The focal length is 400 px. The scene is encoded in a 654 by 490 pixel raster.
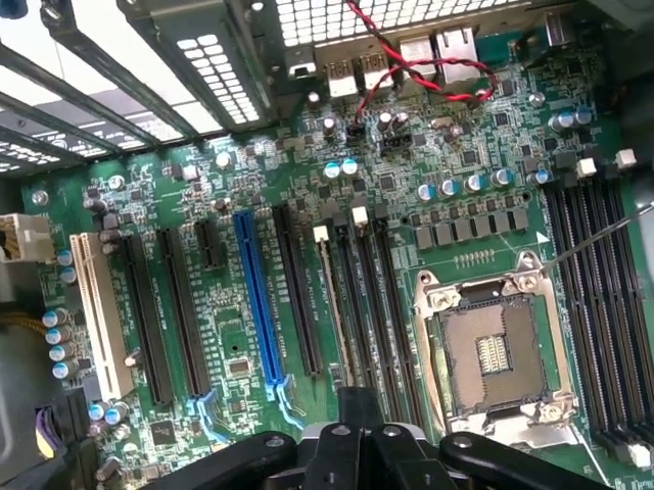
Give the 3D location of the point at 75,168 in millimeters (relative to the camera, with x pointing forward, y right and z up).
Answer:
(215, -136, 44)

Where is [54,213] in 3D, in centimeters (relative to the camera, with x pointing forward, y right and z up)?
(21.5, -14.7, 1.9)

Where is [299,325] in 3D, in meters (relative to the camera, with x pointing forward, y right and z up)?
(0.205, -0.013, -0.038)

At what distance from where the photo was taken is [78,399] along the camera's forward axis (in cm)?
20.9

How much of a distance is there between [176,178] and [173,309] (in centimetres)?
7.0

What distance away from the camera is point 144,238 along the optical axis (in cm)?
21.6

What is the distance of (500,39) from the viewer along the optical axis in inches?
7.95

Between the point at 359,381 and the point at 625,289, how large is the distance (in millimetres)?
151

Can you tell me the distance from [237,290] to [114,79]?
0.12 metres

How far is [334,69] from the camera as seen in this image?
19.8cm

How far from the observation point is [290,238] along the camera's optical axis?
0.20m

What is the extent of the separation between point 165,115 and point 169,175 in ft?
0.15

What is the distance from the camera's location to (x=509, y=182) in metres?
0.21

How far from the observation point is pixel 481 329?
0.703ft

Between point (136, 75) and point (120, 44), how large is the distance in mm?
20

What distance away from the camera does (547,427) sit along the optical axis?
21.1cm

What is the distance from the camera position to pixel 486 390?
0.21 meters

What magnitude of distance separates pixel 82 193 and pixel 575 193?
0.863 feet
